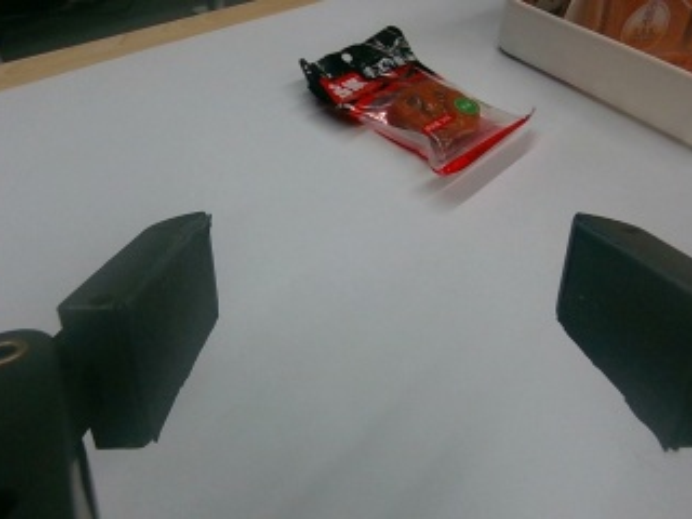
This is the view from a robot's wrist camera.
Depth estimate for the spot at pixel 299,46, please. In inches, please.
Roughly 15.9 inches from the viewpoint.

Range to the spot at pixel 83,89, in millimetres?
337 millimetres or so.

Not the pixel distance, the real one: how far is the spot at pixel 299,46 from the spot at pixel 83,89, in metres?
0.174 metres

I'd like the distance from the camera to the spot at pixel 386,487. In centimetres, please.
Roughly 17.9 centimetres from the viewpoint.

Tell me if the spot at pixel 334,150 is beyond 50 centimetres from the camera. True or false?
false

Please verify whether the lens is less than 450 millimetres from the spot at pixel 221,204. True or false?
true

